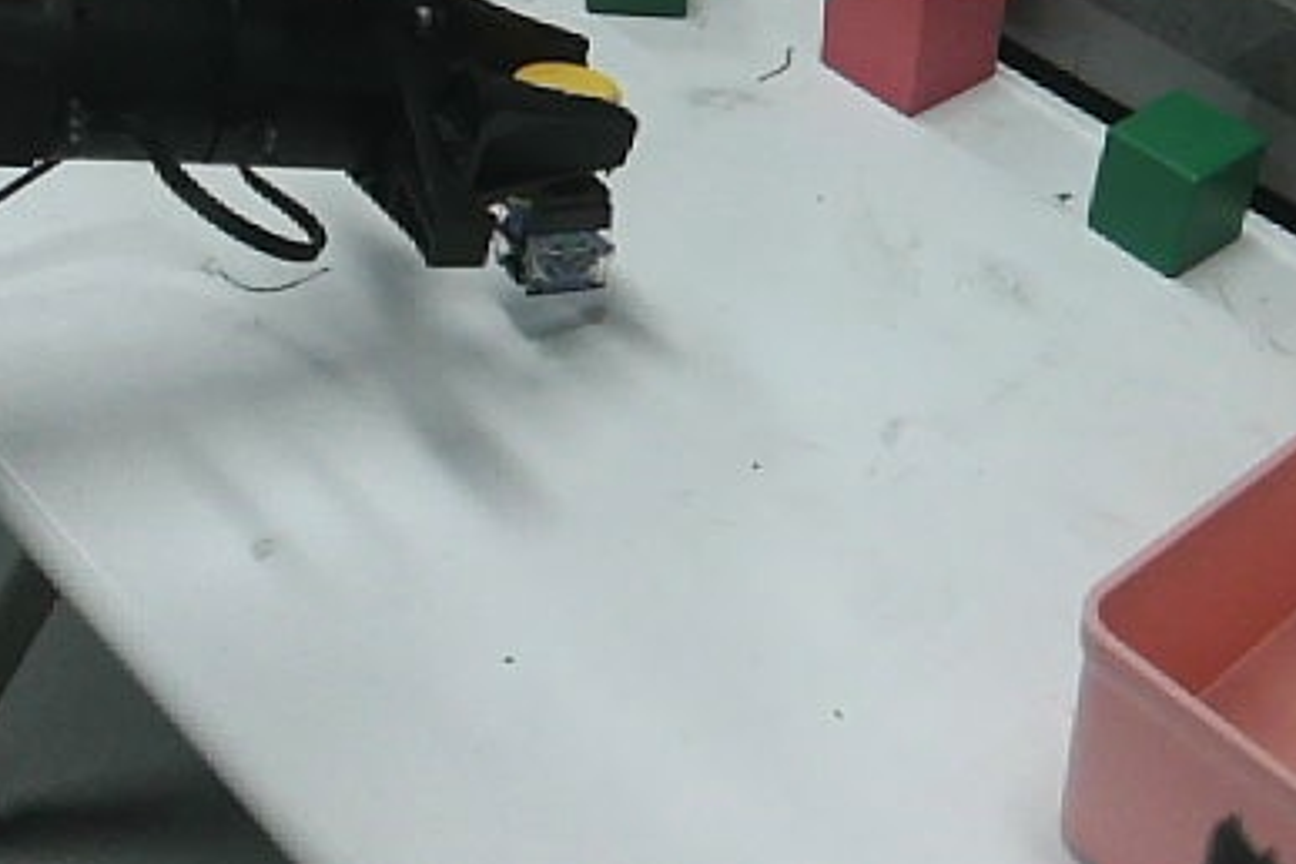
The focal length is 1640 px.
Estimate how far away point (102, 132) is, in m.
0.499
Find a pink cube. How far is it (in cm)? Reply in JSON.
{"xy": [915, 8], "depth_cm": 71.1}
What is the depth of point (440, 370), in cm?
61.4
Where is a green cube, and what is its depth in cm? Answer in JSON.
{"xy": [1183, 159], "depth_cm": 65.9}
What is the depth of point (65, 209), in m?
0.655
